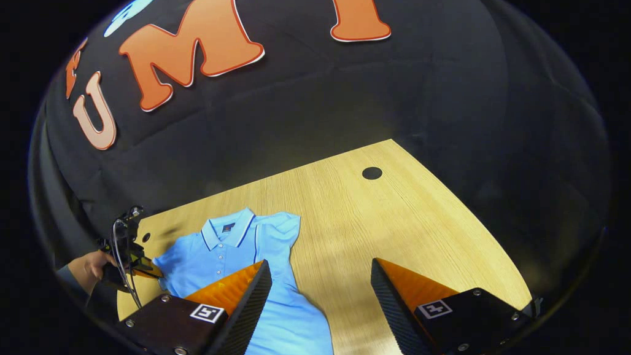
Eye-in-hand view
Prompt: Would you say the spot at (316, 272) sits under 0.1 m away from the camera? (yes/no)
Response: No.

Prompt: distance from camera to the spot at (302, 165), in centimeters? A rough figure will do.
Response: Around 59 cm.

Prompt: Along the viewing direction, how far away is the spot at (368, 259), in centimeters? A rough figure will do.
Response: Around 29 cm.

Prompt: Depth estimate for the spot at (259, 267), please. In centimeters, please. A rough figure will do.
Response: Around 13 cm.

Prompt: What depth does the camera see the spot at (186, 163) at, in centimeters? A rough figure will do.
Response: Around 49 cm.

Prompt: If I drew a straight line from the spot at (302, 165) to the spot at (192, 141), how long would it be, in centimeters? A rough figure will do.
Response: Around 33 cm.

